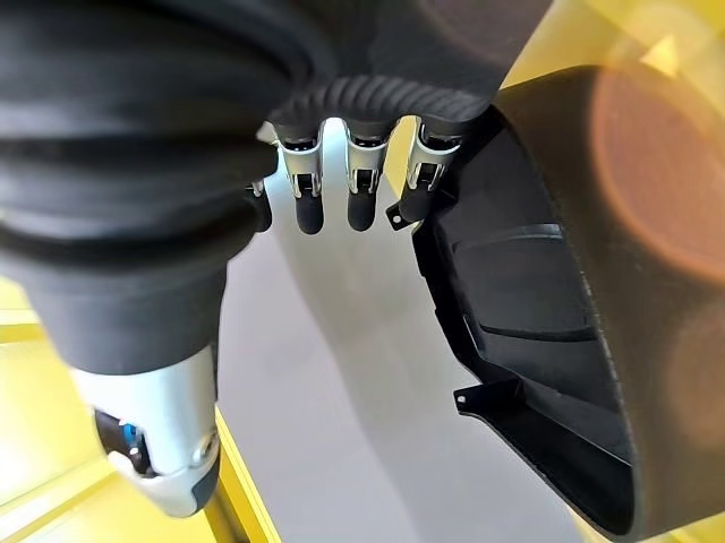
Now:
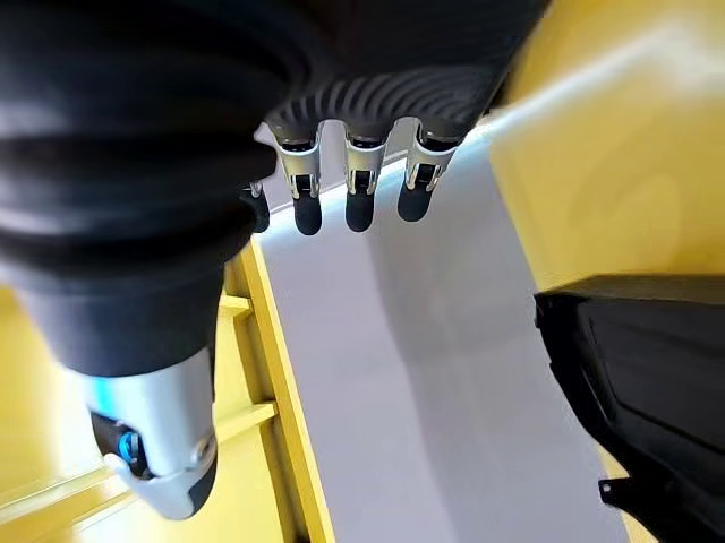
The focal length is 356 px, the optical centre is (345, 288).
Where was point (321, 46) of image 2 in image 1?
on the gripper
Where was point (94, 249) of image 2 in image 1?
on the gripper
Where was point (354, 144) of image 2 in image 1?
on the gripper
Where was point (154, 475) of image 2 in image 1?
on the gripper
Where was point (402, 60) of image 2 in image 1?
on the gripper
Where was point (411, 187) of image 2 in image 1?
on the gripper
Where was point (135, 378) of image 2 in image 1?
on the gripper
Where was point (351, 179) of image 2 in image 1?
on the gripper
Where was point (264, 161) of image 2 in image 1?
on the gripper
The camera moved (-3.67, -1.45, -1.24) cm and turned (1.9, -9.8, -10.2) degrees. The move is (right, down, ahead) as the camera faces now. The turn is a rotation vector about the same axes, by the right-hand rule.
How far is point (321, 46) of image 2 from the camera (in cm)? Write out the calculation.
Match in image 1: it moves with the camera, so can't triangulate
Depth ≈ 5.5 cm
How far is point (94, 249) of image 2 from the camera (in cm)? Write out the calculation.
Match in image 1: it moves with the camera, so can't triangulate
Depth ≈ 5.1 cm
